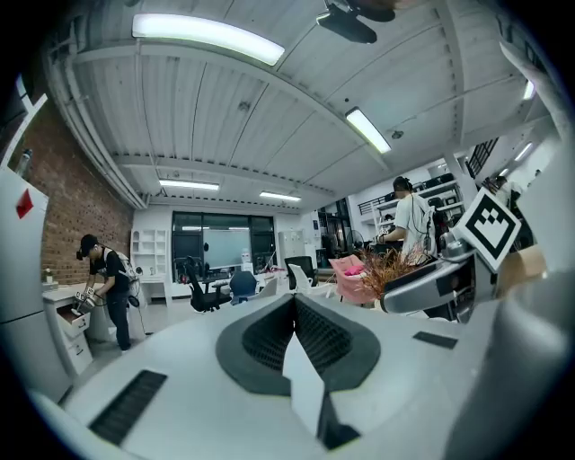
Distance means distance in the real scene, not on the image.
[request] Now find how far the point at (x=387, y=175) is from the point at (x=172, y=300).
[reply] About 668.6 cm.
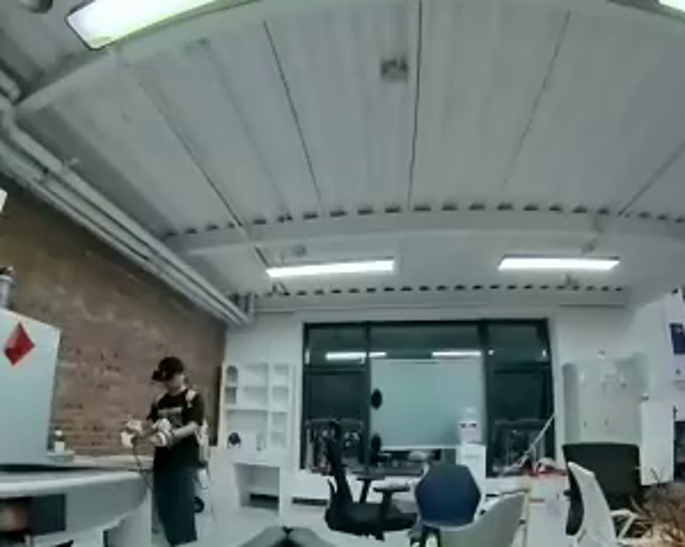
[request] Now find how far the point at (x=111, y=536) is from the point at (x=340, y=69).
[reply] About 337.1 cm.
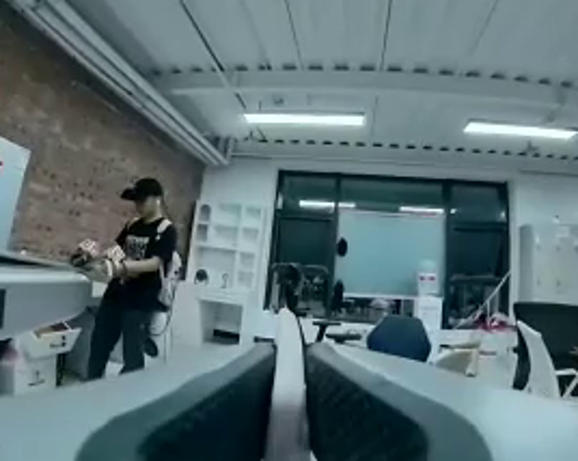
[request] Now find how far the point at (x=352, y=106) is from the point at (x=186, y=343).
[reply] About 336.2 cm.
